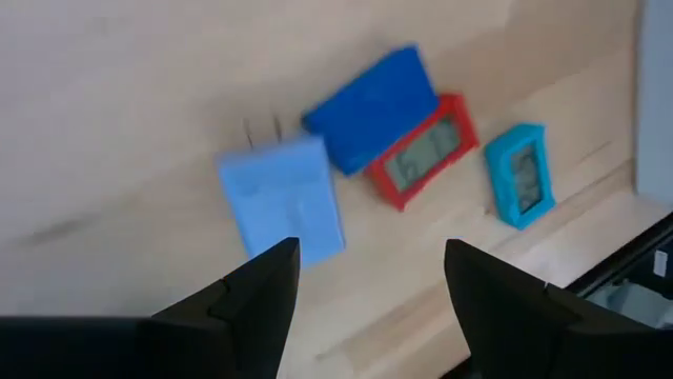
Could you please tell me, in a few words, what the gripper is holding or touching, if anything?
Nothing, its jaws are empty.
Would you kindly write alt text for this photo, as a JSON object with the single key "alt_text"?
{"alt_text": "Blurry view past black gripper fingers of a light blue block with two metal prongs, a dark blue block, and red and teal framed objects with grey panels on a pale wooden surface."}
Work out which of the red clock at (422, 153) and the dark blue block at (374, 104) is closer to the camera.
dark blue block
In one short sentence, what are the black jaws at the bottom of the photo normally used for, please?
They are normally used for grasping and picking up objects.
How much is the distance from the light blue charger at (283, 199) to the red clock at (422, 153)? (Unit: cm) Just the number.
8.3
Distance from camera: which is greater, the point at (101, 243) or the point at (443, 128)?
point at (443, 128)
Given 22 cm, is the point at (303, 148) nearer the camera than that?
Yes.
